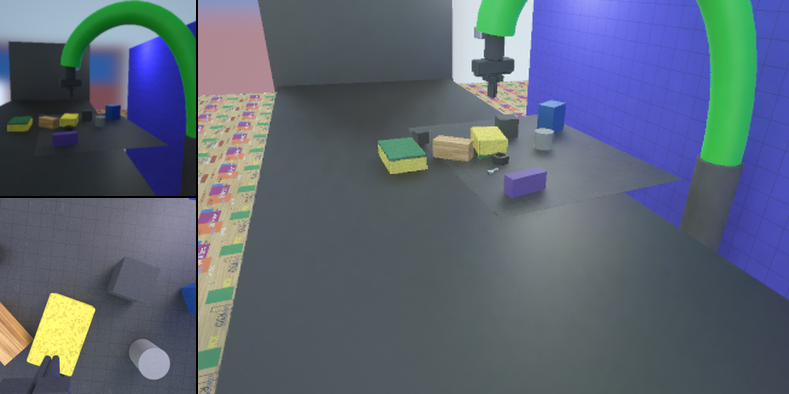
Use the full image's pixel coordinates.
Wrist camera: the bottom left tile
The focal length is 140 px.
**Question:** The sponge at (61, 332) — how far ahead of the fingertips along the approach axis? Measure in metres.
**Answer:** 0.08 metres

